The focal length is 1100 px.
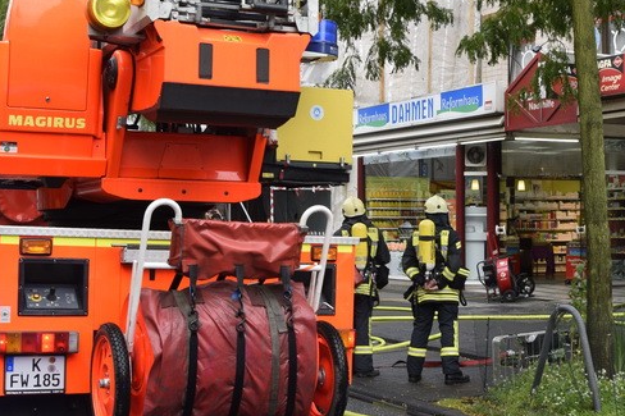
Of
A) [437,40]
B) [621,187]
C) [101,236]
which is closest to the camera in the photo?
[101,236]

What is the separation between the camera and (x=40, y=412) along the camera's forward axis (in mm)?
6656

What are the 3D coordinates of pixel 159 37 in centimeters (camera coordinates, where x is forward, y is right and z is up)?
(663, -90, 101)

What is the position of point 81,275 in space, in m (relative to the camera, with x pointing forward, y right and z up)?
(6.51, -1.34, -0.40)

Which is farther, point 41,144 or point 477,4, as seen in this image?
point 477,4

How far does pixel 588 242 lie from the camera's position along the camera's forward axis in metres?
9.16

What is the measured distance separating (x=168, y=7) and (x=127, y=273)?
1.59 metres

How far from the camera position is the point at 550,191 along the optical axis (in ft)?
80.0

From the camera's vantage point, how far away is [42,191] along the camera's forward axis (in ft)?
26.4

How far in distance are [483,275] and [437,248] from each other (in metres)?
10.9

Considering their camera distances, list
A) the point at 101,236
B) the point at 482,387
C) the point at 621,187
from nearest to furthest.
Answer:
the point at 101,236, the point at 482,387, the point at 621,187

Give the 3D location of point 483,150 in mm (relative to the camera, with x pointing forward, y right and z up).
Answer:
(23855, 3751, 1265)

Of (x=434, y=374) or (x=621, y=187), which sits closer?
(x=434, y=374)

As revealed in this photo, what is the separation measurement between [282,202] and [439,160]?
52.7 ft

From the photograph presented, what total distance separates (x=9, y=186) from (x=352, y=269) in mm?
2476

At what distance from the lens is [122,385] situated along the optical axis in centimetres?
578

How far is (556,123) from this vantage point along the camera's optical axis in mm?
20457

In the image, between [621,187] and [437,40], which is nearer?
[621,187]

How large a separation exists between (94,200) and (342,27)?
4.19 m

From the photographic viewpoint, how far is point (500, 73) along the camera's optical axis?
2403 centimetres

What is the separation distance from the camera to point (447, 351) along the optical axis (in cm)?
1058

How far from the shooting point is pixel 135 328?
5.98 metres

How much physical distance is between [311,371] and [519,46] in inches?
239
